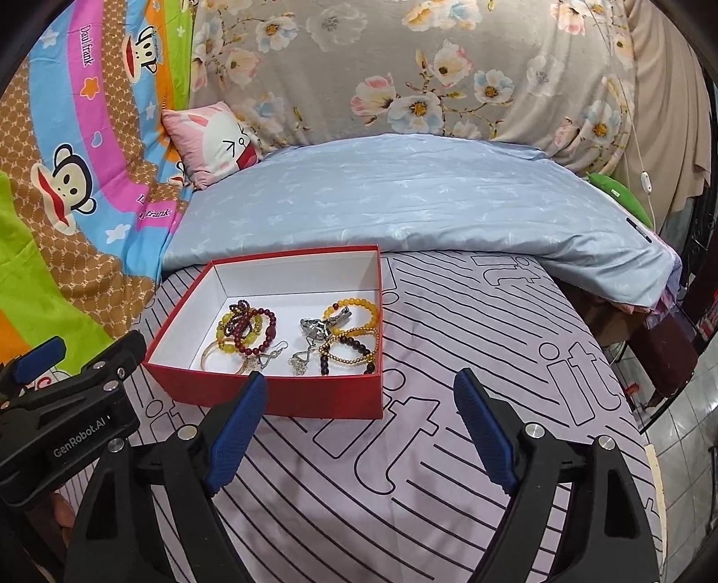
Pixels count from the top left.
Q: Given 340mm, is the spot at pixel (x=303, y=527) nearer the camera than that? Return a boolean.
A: True
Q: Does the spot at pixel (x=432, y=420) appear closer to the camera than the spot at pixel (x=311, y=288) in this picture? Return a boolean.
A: True
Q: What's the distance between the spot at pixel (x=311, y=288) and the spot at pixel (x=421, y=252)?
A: 177mm
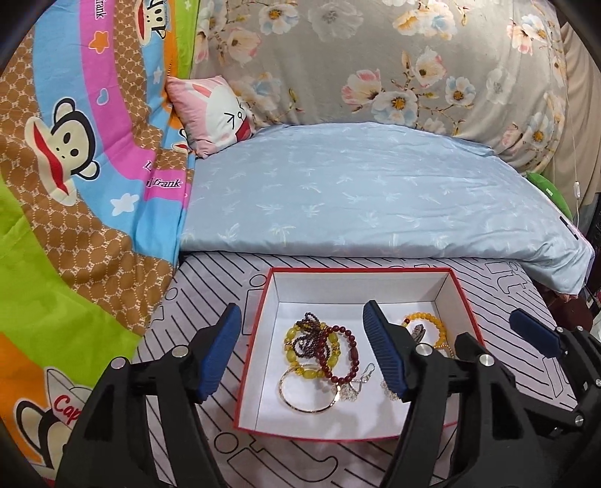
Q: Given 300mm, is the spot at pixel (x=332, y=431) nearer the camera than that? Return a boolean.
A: True
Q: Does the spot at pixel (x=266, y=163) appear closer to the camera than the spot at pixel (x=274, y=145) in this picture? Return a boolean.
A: True
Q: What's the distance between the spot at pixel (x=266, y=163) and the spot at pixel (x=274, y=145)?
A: 196mm
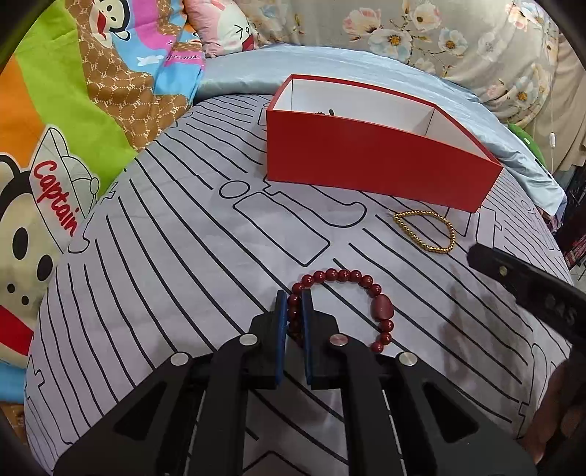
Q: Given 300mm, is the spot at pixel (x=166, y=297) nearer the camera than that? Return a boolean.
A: True
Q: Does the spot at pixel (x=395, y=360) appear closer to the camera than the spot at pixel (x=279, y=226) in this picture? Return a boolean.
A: True
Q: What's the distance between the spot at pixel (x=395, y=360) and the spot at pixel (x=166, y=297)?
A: 128mm
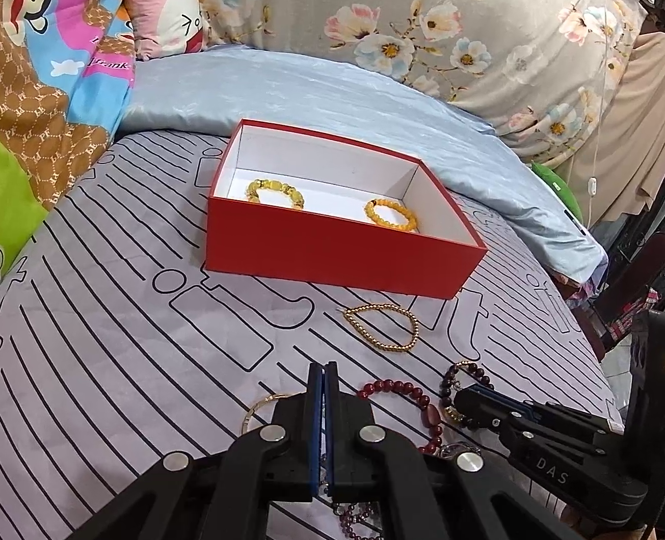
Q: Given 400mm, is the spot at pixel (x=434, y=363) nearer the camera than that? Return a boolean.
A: True
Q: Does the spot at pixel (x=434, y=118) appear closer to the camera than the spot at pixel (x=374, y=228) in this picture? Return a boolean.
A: False
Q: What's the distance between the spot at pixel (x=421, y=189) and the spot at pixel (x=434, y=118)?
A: 703mm
